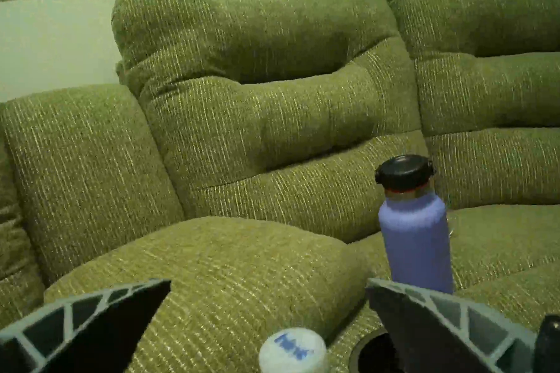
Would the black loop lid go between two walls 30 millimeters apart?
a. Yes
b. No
b. No
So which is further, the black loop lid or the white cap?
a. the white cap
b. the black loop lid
b. the black loop lid
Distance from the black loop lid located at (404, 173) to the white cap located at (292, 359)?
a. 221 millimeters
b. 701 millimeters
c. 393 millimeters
a. 221 millimeters
